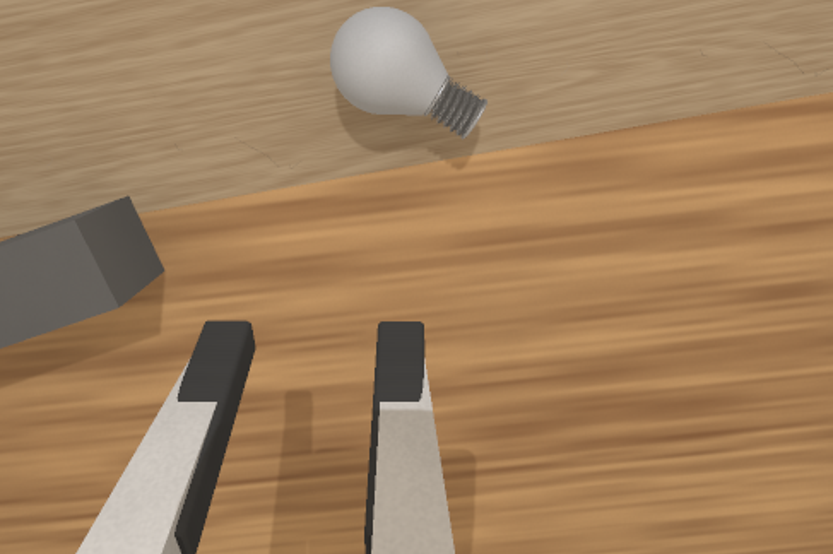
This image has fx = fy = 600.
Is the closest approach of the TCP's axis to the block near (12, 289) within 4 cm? No.
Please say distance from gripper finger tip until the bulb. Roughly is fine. 8 cm.
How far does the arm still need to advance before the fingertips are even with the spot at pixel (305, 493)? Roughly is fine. 5 cm.
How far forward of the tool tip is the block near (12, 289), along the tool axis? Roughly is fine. 5 cm.
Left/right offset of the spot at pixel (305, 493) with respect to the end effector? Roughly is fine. 2 cm left.
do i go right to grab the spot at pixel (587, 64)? Yes.
